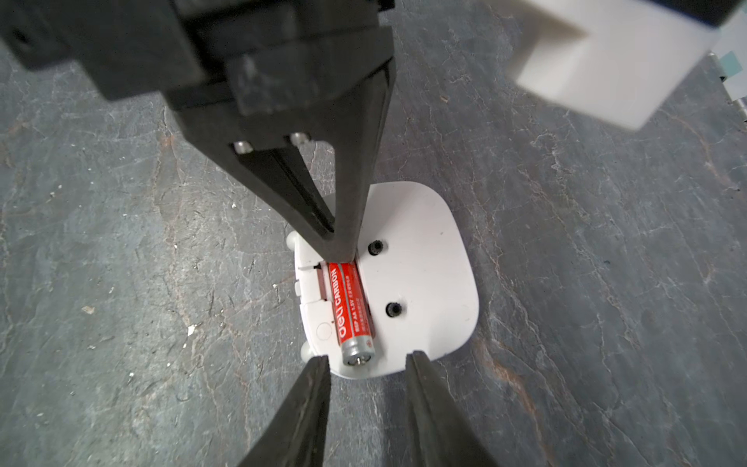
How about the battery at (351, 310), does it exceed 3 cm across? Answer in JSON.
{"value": false}
